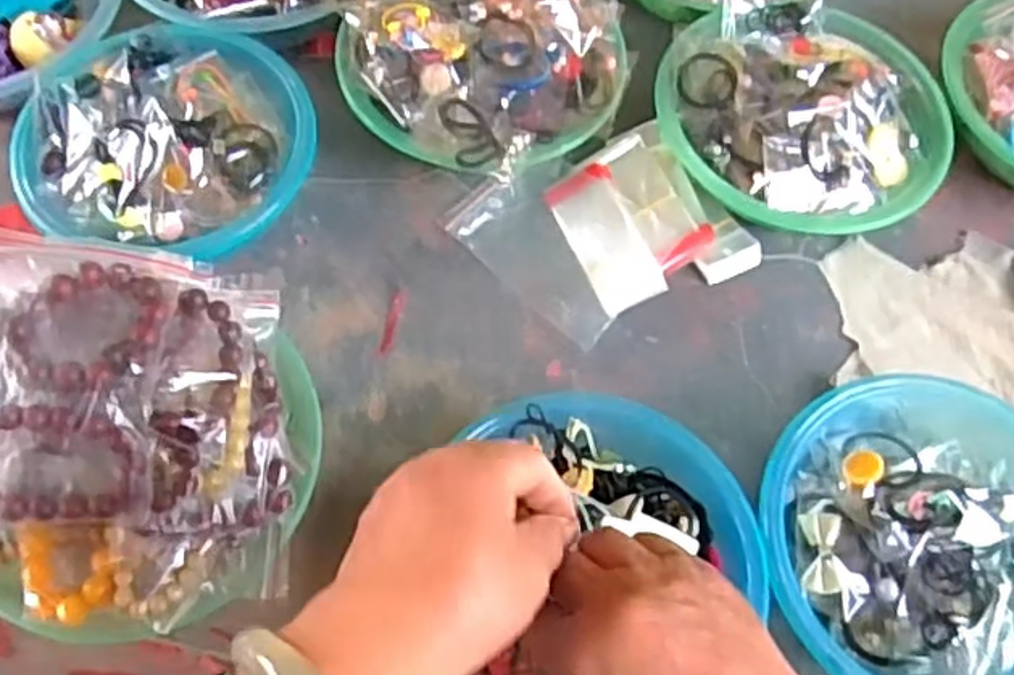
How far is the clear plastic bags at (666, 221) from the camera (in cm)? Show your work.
Opposite edges: (638, 125), (720, 283)
True size ≈ 14.8 cm
Size in pixels = √((720 − 638)² + (283 − 125)²) = 178 px
Focal length ≈ 920 px
Depth = focal length × true size ÷ size in pixels = 920 × 14.8 ÷ 178 = 76.5 cm
